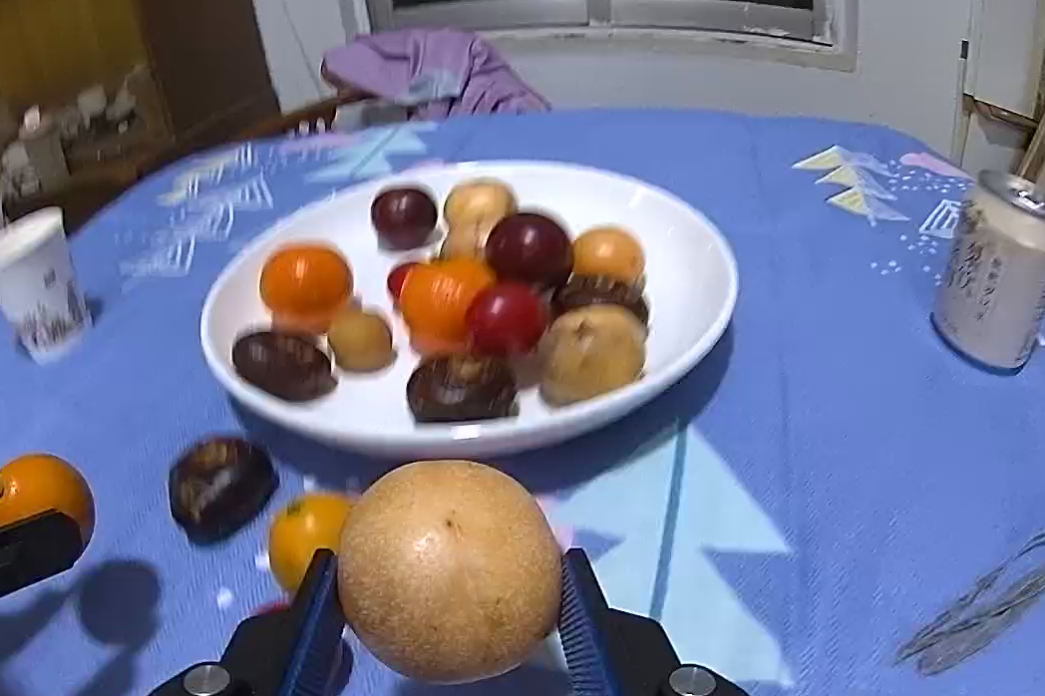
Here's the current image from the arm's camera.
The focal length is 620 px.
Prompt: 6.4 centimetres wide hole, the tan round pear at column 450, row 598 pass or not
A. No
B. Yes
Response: B

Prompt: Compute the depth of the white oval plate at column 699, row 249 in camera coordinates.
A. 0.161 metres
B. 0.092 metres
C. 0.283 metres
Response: C

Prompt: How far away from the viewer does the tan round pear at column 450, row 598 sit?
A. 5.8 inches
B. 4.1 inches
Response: B

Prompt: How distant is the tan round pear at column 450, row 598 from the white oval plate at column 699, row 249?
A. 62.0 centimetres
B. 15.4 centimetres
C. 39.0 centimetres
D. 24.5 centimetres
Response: D

